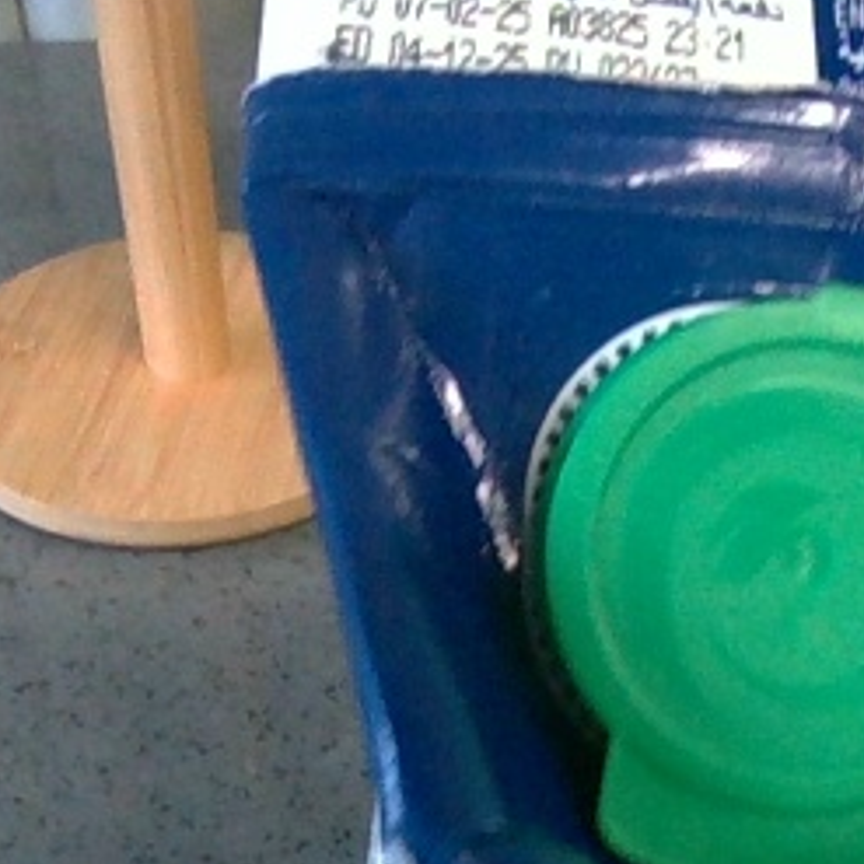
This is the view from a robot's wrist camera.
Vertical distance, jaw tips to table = 14.9 cm.
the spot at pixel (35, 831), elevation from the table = 0.0 cm.
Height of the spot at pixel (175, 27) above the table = 10.7 cm.
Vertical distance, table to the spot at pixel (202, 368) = 1.6 cm.
